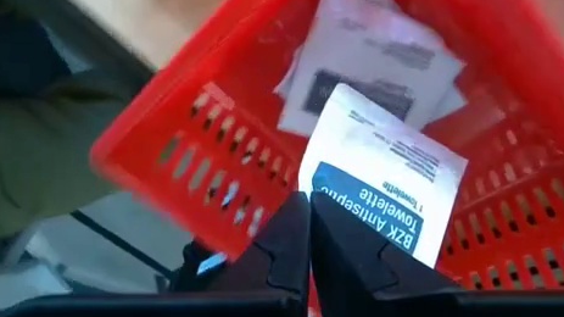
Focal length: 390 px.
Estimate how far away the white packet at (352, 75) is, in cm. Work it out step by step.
Physical span ≈ 5.1 cm
Opposite edges: (301, 56), (437, 106)
Apparent span = √((437 - 301)² + (106 - 56)²) = 145 px
Distance = focal length · physical span / apparent span = 390 · 5.1 / 145 = 13.7 cm
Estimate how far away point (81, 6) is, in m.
0.148
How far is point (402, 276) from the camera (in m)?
0.061
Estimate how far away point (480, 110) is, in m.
0.144
